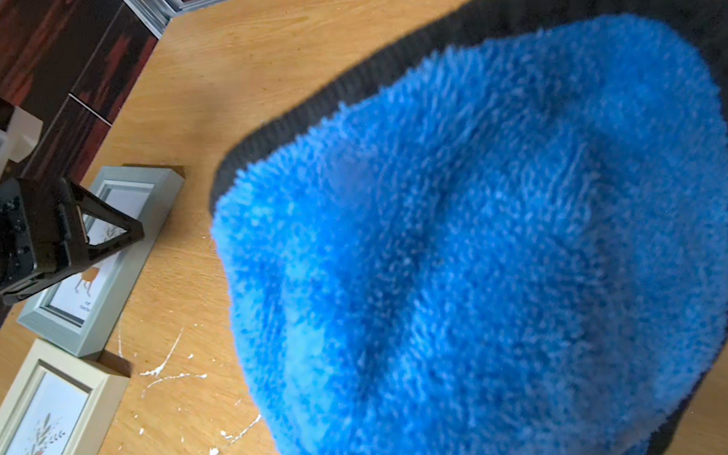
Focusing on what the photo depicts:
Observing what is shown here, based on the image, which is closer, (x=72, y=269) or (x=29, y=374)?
(x=72, y=269)

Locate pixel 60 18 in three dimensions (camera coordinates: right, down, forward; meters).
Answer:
(-0.427, -0.271, 0.569)

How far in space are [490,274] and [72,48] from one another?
0.73 meters

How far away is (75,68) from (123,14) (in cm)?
11.1

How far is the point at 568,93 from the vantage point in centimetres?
6.3

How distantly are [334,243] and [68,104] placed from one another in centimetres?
70.5

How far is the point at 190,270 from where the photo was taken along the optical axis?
14.23 inches

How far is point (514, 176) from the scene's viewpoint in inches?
2.39

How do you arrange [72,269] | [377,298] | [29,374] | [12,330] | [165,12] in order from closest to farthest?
[377,298]
[72,269]
[29,374]
[12,330]
[165,12]

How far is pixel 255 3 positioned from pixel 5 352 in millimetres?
492

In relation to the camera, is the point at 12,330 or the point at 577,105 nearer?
the point at 577,105

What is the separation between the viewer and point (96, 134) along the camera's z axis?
0.62m

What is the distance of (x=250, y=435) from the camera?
10.36 inches

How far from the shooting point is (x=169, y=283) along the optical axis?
14.40 inches

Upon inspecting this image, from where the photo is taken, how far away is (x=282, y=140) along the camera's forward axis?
2.57 inches

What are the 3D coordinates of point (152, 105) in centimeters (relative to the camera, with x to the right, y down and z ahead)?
(-28.5, -15.1, 54.1)

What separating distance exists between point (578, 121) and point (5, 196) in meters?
0.36

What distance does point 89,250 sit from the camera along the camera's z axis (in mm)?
315

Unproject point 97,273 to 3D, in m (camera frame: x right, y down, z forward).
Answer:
(-0.269, 0.044, 0.392)

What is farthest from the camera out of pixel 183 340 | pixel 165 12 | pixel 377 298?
pixel 165 12

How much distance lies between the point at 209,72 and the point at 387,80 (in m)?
0.51

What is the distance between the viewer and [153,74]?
581 millimetres
